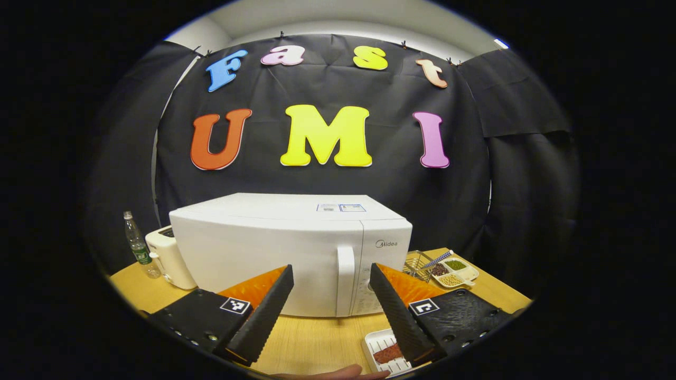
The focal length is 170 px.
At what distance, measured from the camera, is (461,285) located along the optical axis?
11.16 inches

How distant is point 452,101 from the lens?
575 millimetres

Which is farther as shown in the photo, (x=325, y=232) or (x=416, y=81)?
(x=416, y=81)

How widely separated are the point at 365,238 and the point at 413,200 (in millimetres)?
466

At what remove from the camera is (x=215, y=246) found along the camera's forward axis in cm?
18.7

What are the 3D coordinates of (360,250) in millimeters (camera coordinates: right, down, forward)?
(33, 82, 201)

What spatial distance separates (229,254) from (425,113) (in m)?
0.81

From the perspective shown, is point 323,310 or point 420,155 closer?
point 323,310

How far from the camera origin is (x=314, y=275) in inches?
7.98

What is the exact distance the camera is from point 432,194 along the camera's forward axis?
58.8cm

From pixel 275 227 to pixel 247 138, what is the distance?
1.696 ft

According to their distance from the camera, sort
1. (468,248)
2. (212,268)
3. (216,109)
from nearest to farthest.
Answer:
(212,268) → (216,109) → (468,248)

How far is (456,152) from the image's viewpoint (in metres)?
0.59

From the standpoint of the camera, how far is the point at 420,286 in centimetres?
9.2

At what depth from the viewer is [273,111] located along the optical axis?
0.55m

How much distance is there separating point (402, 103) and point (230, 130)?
70.6 centimetres

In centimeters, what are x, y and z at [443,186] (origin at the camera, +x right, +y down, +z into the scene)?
(44.6, -3.4, 58.8)
